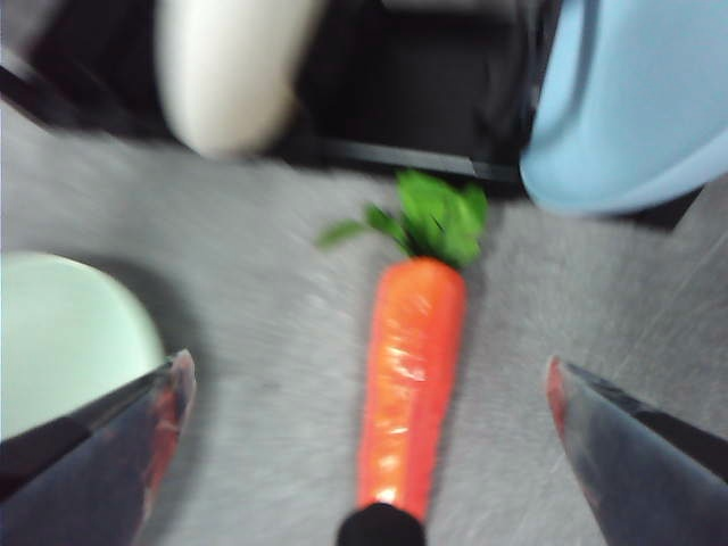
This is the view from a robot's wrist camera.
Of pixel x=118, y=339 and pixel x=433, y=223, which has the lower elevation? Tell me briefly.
The one that's lower is pixel x=118, y=339.
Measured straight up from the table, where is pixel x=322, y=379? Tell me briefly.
Pixel x=322, y=379 is 0.0 inches above the table.
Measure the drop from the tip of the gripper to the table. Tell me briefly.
The tool tip's height over the table is 4.5 inches.
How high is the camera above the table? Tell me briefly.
The camera is 9.6 inches above the table.
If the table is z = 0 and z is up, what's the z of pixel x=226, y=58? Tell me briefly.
Measured up from the table, pixel x=226, y=58 is at 4.7 inches.
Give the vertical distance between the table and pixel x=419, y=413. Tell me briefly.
Pixel x=419, y=413 is 1.1 inches above the table.
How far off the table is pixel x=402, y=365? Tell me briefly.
Pixel x=402, y=365 is 1.3 inches above the table.
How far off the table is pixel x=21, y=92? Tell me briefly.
Pixel x=21, y=92 is 1.4 inches above the table.
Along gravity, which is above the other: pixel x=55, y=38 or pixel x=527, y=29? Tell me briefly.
The one that's higher is pixel x=55, y=38.
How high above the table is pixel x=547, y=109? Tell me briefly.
Pixel x=547, y=109 is 1.0 inches above the table.
